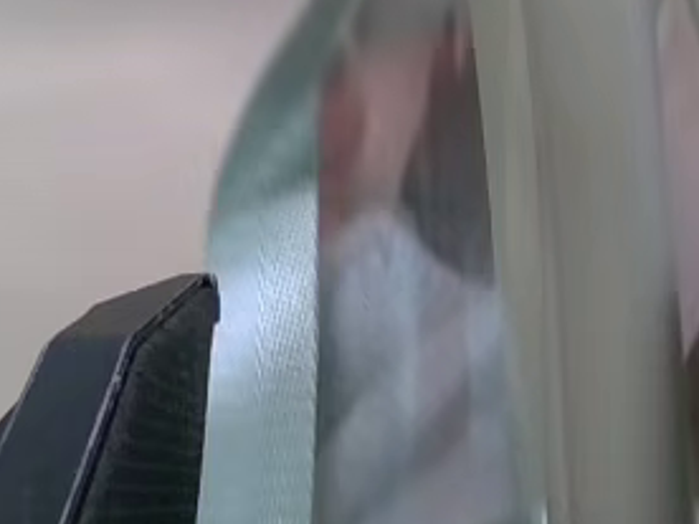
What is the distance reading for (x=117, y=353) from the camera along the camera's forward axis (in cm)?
7.7

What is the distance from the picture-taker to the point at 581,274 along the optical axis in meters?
0.098

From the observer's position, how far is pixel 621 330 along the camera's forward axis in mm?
96

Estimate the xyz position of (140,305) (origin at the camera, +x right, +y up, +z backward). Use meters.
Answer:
(-0.018, -0.004, -0.089)

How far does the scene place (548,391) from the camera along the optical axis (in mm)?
95

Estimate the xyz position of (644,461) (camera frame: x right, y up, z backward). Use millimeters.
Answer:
(27, -18, -92)

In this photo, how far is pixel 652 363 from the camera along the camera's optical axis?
0.314ft

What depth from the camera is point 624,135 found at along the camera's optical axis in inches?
4.07

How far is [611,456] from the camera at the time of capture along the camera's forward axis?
0.092m

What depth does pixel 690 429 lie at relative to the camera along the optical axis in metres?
0.096

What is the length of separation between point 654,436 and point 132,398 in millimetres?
49

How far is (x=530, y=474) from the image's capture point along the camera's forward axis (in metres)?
0.093

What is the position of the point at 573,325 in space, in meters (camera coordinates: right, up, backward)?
(0.022, -0.006, -0.096)
